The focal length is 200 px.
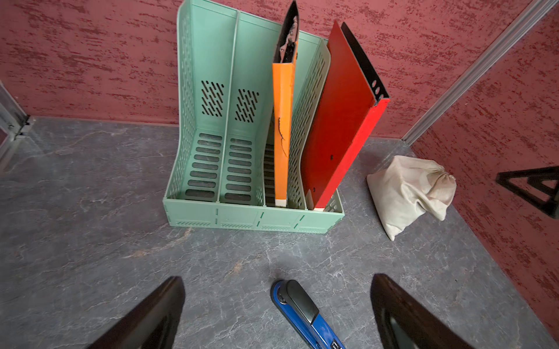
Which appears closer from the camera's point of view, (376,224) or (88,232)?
(88,232)

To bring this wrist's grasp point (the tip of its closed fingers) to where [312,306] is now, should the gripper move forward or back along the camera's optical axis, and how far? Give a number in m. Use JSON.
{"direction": "forward", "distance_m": 0.210}

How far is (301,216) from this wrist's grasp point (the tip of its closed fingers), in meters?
0.29

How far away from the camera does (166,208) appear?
321 millimetres

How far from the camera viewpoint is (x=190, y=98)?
1.358ft

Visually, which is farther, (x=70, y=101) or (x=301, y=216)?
(x=70, y=101)

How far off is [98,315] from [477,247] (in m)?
0.88

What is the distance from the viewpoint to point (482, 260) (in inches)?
21.36

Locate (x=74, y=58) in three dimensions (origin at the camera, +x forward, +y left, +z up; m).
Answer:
(0.381, 0.395, 0.210)

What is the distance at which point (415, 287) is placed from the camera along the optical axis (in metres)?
0.44

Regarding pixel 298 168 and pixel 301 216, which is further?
pixel 298 168

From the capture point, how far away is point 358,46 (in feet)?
0.94

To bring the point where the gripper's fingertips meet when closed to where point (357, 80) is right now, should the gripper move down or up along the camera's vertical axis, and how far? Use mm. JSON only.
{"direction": "up", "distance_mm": 155}

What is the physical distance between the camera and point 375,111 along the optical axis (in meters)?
0.21

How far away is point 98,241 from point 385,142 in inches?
33.79

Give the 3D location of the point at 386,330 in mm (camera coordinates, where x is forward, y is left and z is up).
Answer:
(83, -46, -63)

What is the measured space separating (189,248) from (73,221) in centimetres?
19.5

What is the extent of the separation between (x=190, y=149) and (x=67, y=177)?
222mm

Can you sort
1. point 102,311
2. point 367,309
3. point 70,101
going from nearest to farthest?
point 102,311 < point 367,309 < point 70,101

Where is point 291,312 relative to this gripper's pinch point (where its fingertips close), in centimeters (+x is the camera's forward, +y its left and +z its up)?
(23.3, -2.3, -16.8)

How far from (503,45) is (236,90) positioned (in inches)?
30.34

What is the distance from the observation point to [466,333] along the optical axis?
411mm

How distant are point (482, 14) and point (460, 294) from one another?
0.66 meters

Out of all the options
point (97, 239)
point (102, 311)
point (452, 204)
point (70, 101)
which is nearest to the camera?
point (102, 311)

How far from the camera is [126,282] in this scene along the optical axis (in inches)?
12.01

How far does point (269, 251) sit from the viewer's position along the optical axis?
15.50 inches

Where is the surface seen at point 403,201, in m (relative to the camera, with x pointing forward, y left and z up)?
(0.450, -0.289, -0.061)
